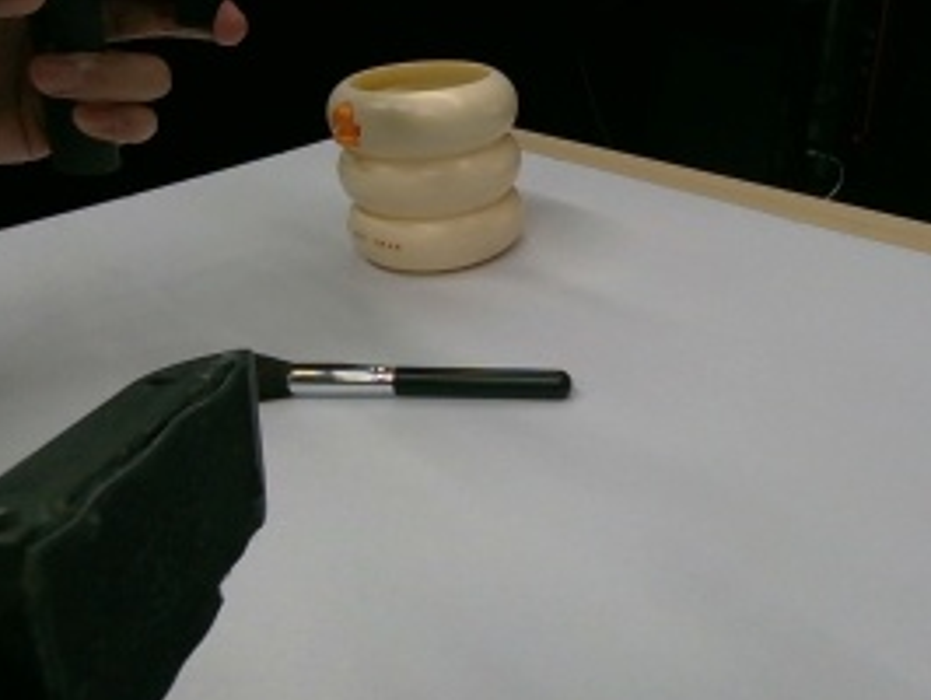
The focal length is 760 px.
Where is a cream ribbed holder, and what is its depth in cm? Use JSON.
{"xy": [421, 117], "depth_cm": 37.9}
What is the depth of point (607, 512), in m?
0.26
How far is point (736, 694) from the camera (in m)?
0.20
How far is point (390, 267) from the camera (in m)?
0.43
